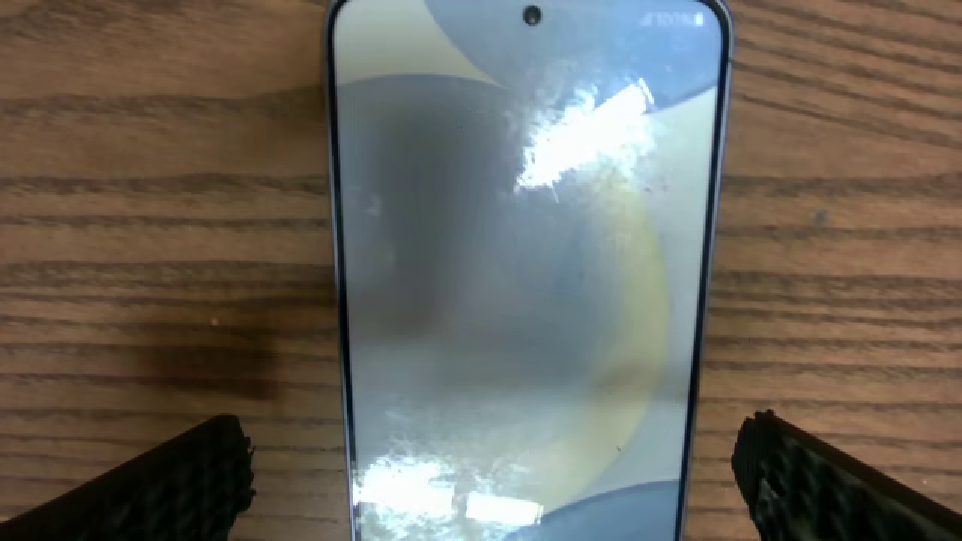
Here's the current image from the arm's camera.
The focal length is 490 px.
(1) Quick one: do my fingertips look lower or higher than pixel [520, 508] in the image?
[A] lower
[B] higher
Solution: B
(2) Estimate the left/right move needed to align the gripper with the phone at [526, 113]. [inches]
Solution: Right: 0.4 in
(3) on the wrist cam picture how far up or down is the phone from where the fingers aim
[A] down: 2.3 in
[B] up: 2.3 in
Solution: B
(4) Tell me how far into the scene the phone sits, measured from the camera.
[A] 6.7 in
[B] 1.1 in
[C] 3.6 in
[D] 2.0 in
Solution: C
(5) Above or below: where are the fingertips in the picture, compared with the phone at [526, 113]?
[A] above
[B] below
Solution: B
